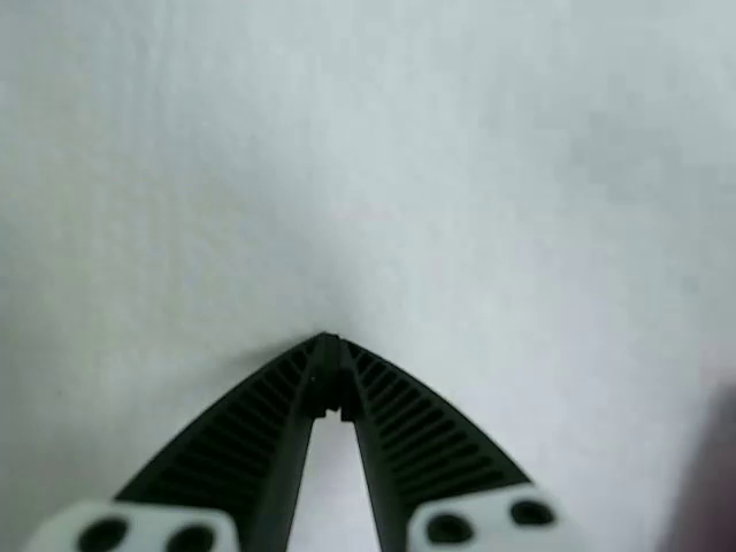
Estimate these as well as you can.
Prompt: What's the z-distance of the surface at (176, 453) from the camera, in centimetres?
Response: 8.6 centimetres

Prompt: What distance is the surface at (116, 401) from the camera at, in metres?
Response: 0.127 metres

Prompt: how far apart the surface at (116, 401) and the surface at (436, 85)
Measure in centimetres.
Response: 10.7 centimetres

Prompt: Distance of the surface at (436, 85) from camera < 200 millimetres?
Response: yep

